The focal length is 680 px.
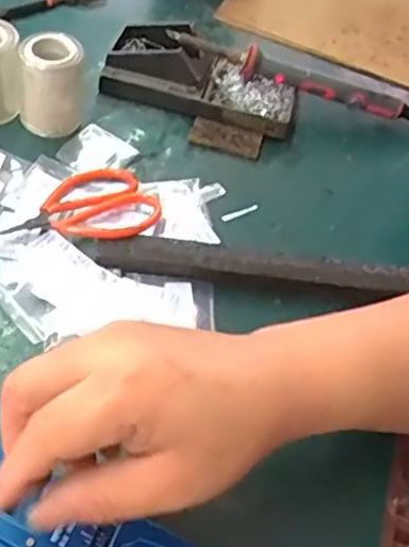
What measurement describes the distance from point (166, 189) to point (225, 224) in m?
0.050

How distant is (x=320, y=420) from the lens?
0.308 metres

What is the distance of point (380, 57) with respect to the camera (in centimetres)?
63.2

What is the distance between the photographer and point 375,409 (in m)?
0.328

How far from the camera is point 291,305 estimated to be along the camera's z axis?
17.90 inches

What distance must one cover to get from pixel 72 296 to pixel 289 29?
37.2cm

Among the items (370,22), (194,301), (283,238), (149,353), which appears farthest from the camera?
(370,22)

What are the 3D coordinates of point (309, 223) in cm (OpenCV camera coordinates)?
(7.5, -3.7, 50.6)

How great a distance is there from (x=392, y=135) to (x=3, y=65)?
12.57 inches

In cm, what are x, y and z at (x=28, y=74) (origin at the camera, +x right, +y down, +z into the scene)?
(-12.8, -14.5, 47.3)

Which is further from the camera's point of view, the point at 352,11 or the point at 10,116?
the point at 352,11

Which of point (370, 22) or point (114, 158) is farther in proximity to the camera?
point (370, 22)

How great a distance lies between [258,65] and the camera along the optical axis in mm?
548

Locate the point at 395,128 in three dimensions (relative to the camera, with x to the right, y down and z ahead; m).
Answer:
(0.156, -0.121, 0.576)

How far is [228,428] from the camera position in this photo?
0.275m

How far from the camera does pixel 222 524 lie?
37.0 cm

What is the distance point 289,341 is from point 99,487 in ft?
0.346

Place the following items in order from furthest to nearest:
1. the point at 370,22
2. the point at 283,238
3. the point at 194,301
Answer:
1. the point at 370,22
2. the point at 283,238
3. the point at 194,301

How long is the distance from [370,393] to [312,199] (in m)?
0.231

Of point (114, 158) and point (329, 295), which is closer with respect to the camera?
point (329, 295)

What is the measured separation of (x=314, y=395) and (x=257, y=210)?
0.226 meters

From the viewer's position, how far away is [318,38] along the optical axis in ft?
2.124

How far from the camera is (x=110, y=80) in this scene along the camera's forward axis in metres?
0.548
